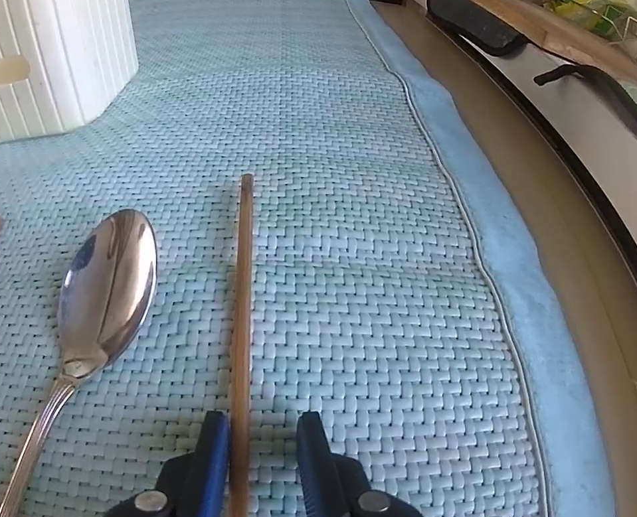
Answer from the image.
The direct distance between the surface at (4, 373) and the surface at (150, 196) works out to 11 centimeters.
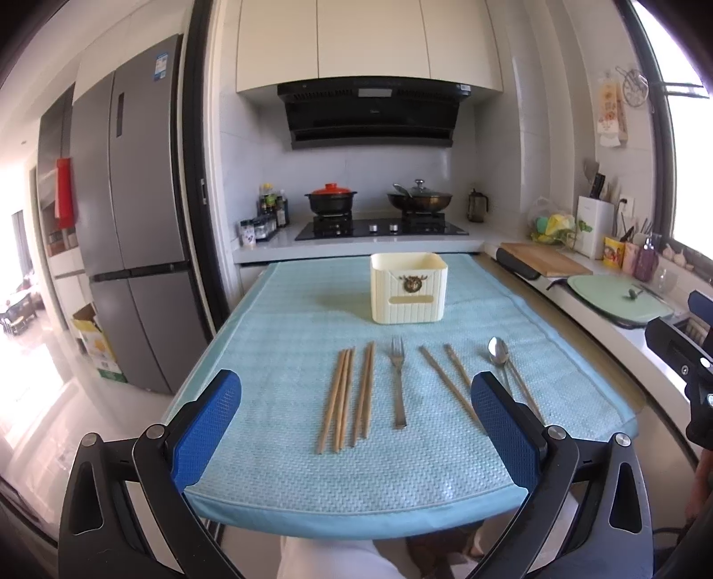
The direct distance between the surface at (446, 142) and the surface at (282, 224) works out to 102 centimeters.
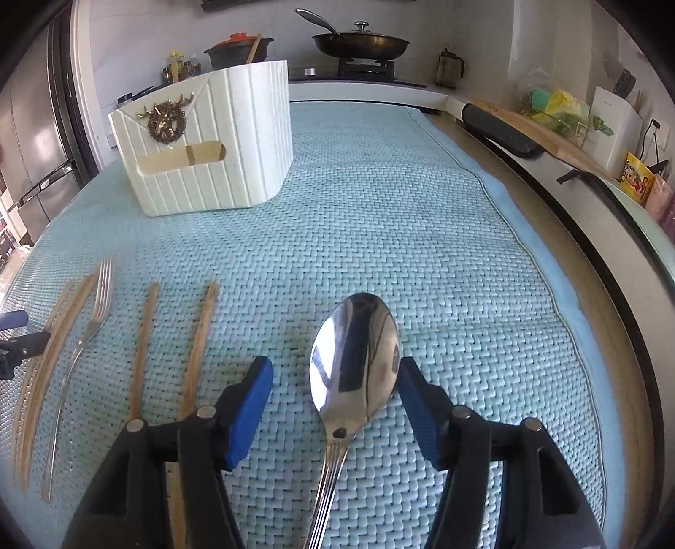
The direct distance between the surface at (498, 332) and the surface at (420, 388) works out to 8 centimeters.
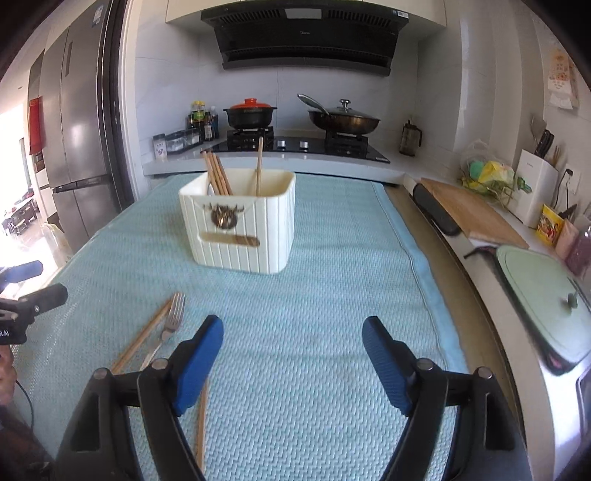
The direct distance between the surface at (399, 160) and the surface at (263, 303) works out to 88 centimeters.
